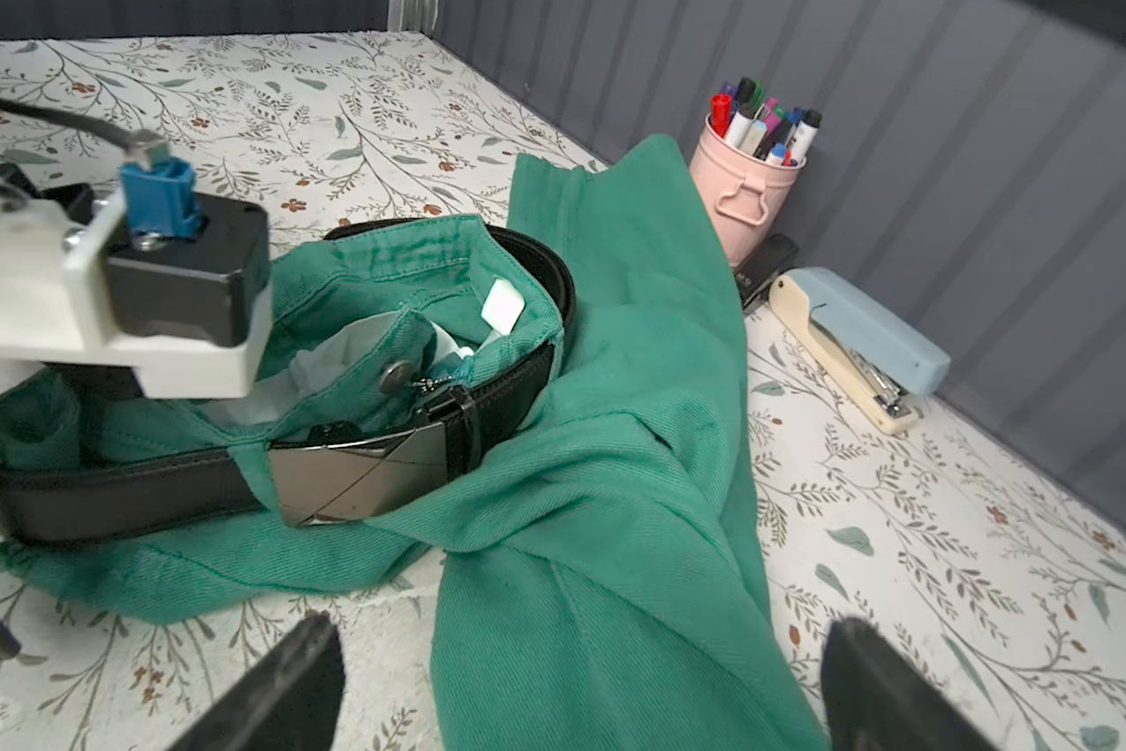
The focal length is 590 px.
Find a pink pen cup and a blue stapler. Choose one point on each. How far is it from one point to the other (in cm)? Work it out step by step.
Pink pen cup: at (741, 185), depth ≈ 48.8 cm
Blue stapler: at (871, 351), depth ≈ 46.4 cm
Offset in the image plane ≈ 15.8 cm
Depth offset = 48.8 − 46.4 = 2.4 cm
Distance = √(offset in the image plane² + depth offset²) = √(15.8² + 2.4²) = 16.0 cm
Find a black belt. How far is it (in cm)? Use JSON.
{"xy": [346, 476], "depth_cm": 24.3}
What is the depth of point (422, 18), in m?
0.82
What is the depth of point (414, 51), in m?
0.73
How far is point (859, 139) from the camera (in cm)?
53.2
